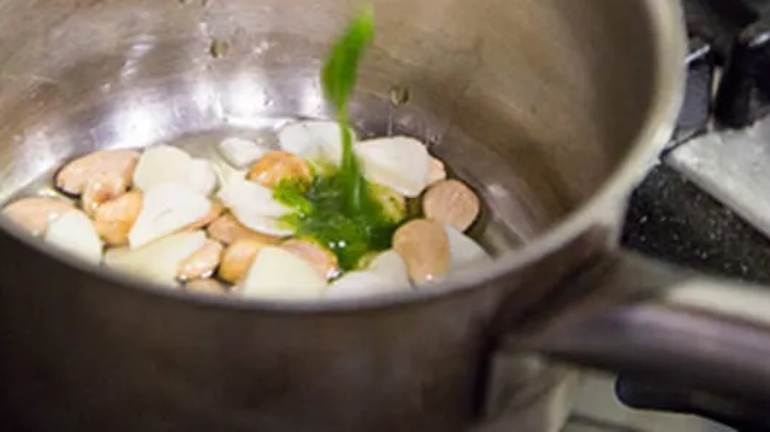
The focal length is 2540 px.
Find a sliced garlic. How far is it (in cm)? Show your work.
Pixel: (157, 256)
Edges: (111, 268), (207, 239)
Apparent size = sqrt((207 - 111)**2 + (268 - 239)**2) = 100 px
Physical size ~ 2.2 cm
Distance from the camera = focal length * physical size / apparent size = 2540 * 2.2 / 100 = 55.9 cm
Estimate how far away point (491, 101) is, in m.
0.586
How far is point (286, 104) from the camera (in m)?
0.610
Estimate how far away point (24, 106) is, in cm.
57.8
